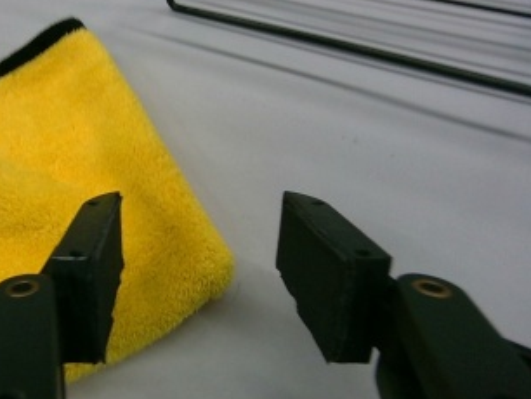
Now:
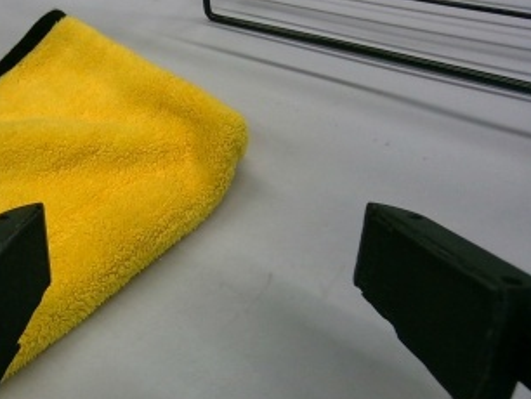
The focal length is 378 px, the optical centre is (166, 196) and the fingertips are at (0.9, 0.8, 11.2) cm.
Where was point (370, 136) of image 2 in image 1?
[340, 133]
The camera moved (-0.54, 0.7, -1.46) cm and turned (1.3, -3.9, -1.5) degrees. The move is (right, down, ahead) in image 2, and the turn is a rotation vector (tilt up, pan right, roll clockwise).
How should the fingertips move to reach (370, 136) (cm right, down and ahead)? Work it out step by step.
In image 1: (340, 133)
Lens distortion: small
Corrected for the turn = (340, 133) rotated by (-1.3, 3.9, 1.5) degrees = (373, 145)
Shift in y = 145 − 136 = 9 px, too small to triangulate
Estimated depth ≈ 16.5 cm
Right of the camera = (x − centre x) × depth / focal length = (370 − 166) × 16.5 / 378 = 8.9 cm
Down from the camera = (y − centre y) × depth / focal length = (136 − 196) × 16.5 / 378 = -2.6 cm
Offset = (right, down, depth) − fingertips = (8.9, -2.6, 16.5) − (0.9, 0.8, 11.2) = (8.0, -3.4, 5.3) cm
Between the fingers? no
